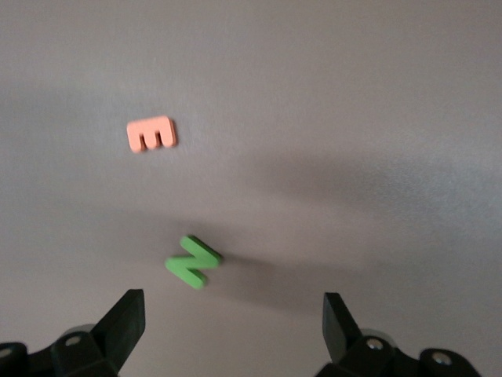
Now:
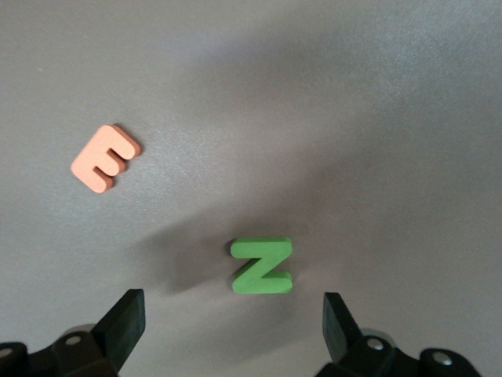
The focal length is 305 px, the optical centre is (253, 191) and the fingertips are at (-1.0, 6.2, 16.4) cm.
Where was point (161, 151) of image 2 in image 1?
[186, 154]
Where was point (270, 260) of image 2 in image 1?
[198, 261]
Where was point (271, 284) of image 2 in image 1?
[189, 276]
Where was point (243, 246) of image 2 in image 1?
[189, 242]
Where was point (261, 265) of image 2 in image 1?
[191, 260]
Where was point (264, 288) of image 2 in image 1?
[183, 276]
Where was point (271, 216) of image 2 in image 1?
[222, 234]
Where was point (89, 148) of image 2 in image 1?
[147, 122]
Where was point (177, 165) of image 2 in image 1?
[188, 168]
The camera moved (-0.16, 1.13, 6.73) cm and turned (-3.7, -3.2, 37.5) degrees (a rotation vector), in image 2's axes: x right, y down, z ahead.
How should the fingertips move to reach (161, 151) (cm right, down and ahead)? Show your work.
Match in image 1: (186, 154)
Lens distortion: small
Corrected for the turn = (186, 154) rotated by (3.7, 3.2, -37.5) degrees = (187, 179)
Disparity in y = 179 - 151 = 28 px
Pixels from centre = 179 - 191 = -12 px
Depth = (focal length * move down - pixels from centre * move ahead) / disparity = (305 * 1.13 - (-12) * 6.73) / 28 = (344.65 - (-80.76)) / 28 = 425.41 / 28 = 15.2 cm
Right of the camera = (x - centre x) * depth / focal length = (161 - 253) * 15.2 / 305 = -4.6 cm
Down from the camera = (y - centre y) * depth / focal length = (151 - 191) * 15.2 / 305 = -2.0 cm
Offset = (right, down, depth) - fingertips = (-4.6, -2.0, 15.2) - (-1.0, 6.2, 16.4) = (-3.6, -8.2, -1.2) cm
Between the fingers? no
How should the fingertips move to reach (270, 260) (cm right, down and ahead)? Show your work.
Match in image 1: (198, 261)
Lens distortion: small
Corrected for the turn = (198, 261) rotated by (3.7, 3.2, -37.5) degrees = (262, 255)
Disparity in x = 262 - 270 = -8 px, too small to triangulate
Depth by eye ≈ 15.8 cm
Right of the camera = (x - centre x) * depth / focal length = (270 - 253) * 15.8 / 305 = 0.9 cm
Down from the camera = (y - centre y) * depth / focal length = (260 - 191) * 15.8 / 305 = 3.6 cm
Offset = (right, down, depth) - fingertips = (0.9, 3.6, 15.8) - (-1.0, 6.2, 16.4) = (1.9, -2.6, -0.6) cm
Between the fingers? no
